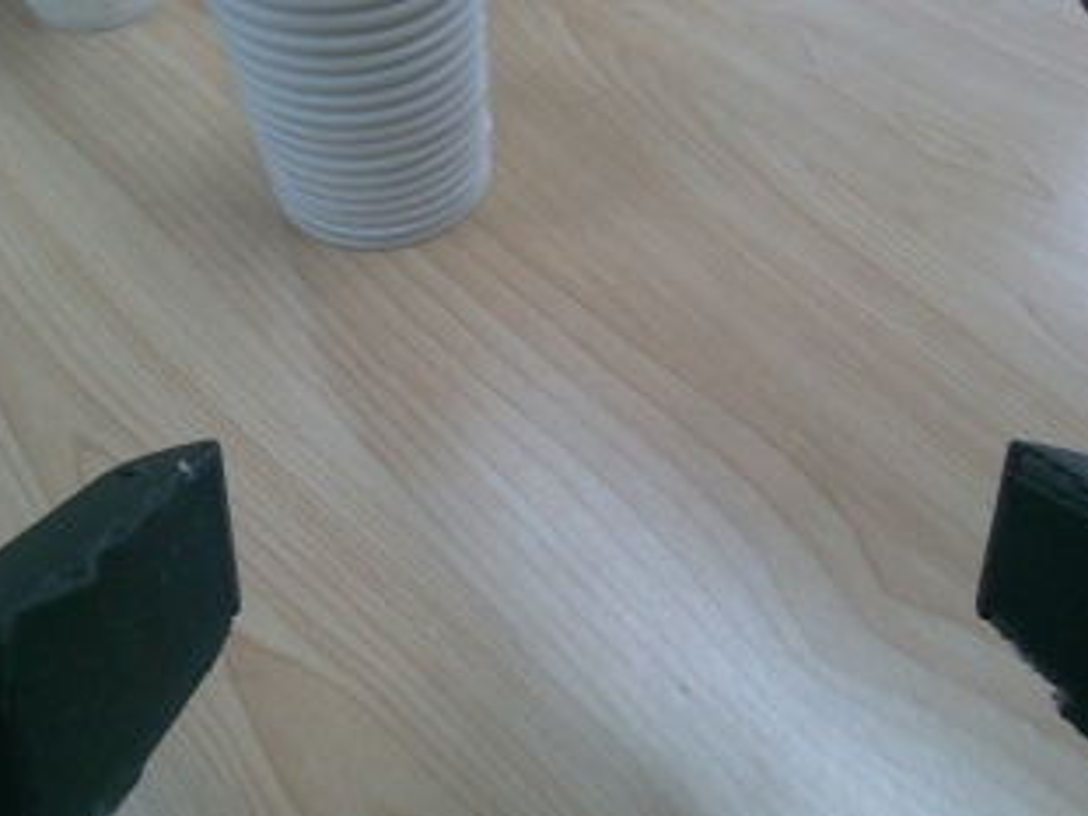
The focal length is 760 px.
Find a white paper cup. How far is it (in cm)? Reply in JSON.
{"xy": [362, 71], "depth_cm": 18.7}
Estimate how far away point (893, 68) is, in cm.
28.9
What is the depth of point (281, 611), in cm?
18.1
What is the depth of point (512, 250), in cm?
24.0
